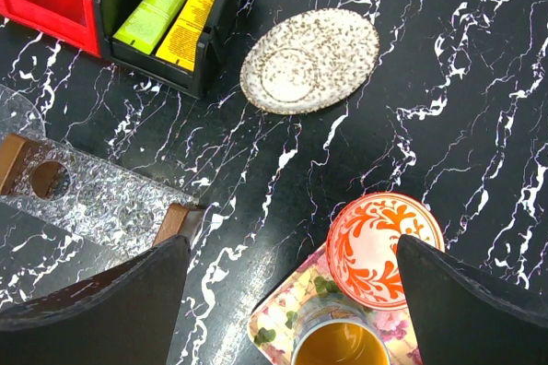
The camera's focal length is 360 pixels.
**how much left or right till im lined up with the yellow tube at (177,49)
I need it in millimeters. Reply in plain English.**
The lateral shift required before the jaws line up with the yellow tube at (177,49) is 127 mm to the left.

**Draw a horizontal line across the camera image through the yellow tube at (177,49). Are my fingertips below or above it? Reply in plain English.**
The fingertips appear below the yellow tube at (177,49) in the camera image.

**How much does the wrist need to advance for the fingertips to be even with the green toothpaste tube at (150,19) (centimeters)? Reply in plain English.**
The fingertips would come level with the green toothpaste tube at (150,19) after a forward move of 31.5 cm.

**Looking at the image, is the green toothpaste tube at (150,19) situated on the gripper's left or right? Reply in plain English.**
The lateral correction needed for the green toothpaste tube at (150,19) is to the left.

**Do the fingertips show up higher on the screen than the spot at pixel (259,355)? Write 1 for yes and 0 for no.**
1.

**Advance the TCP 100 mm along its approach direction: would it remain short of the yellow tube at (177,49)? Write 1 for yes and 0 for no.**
1

